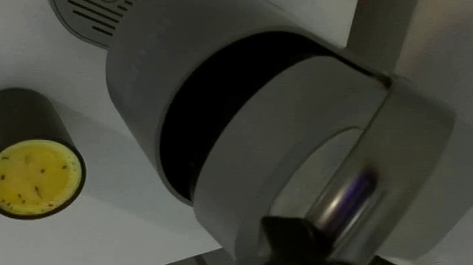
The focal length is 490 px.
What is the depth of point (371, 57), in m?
0.890
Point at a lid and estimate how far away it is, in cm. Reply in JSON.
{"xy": [286, 127], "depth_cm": 21.0}
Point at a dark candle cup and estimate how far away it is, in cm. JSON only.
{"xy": [33, 175], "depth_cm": 44.1}
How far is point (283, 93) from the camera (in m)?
0.219
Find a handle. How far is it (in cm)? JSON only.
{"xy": [406, 146], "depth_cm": 19.1}
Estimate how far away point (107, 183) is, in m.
0.608
